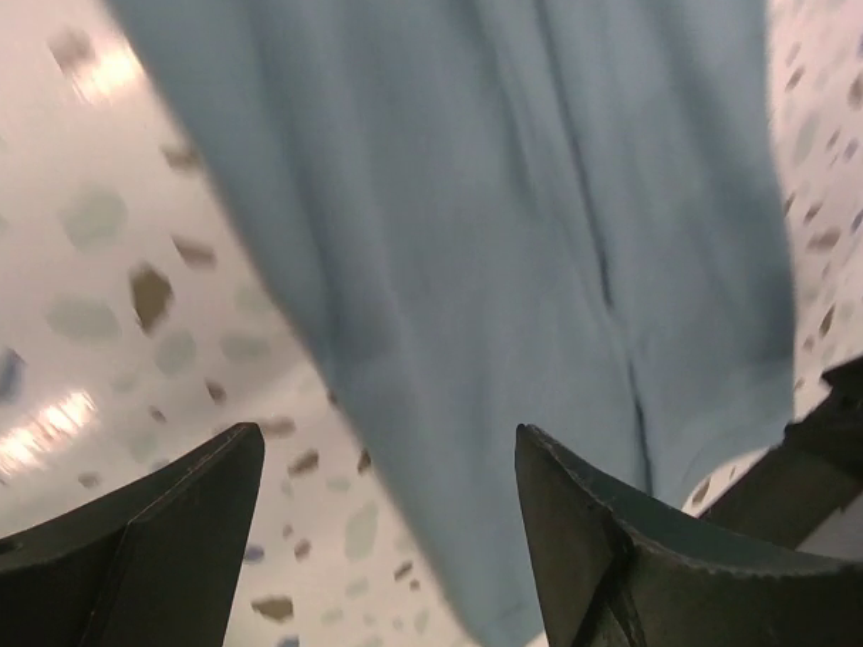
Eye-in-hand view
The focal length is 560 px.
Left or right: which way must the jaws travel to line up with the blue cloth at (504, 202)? Right.
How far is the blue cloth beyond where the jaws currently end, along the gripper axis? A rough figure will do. About 108 mm.
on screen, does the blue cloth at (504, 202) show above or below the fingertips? Above.
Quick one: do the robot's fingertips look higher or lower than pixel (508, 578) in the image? Higher.
